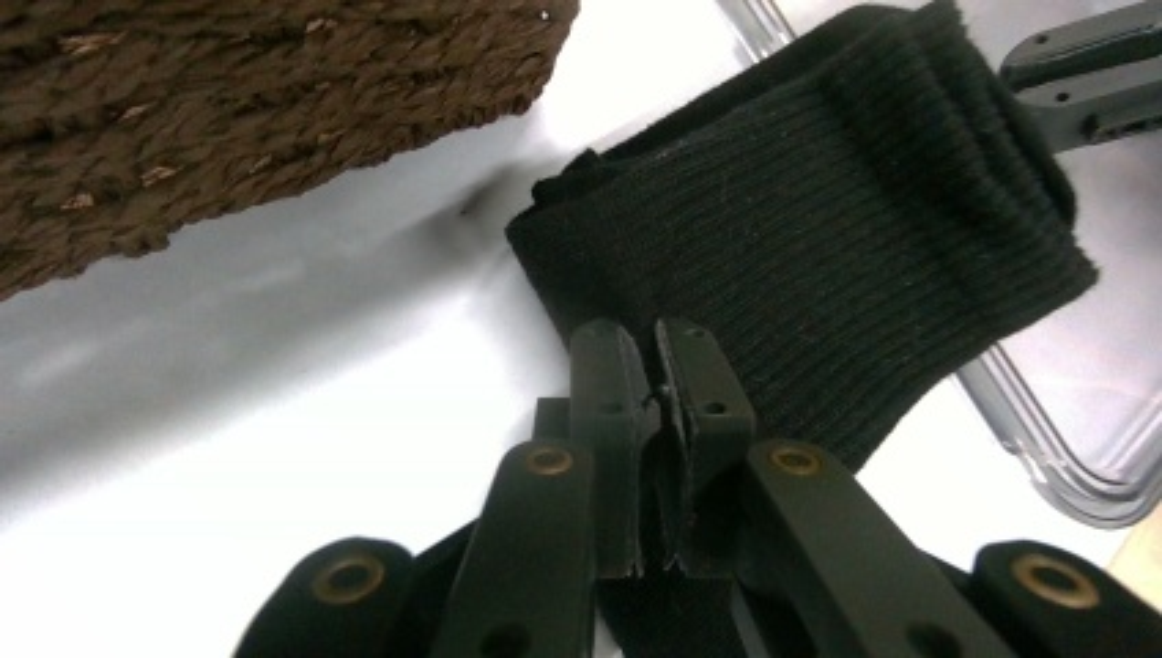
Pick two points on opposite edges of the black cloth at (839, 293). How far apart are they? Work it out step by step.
True size ≈ 7.4 cm
Edges: (707, 94), (912, 402)
Size in pixels = √((912 - 707)² + (402 - 94)²) = 370 px
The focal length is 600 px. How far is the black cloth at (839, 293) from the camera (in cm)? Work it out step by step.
Depth = focal length × true size / size in pixels = 600 × 7.4 / 370 = 12.0 cm
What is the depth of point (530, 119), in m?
0.136
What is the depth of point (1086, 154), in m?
0.201
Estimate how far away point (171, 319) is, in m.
0.103
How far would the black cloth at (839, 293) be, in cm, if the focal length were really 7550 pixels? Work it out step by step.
Depth = focal length × true size / size in pixels = 7550 × 7.4 / 370 = 151.0 cm
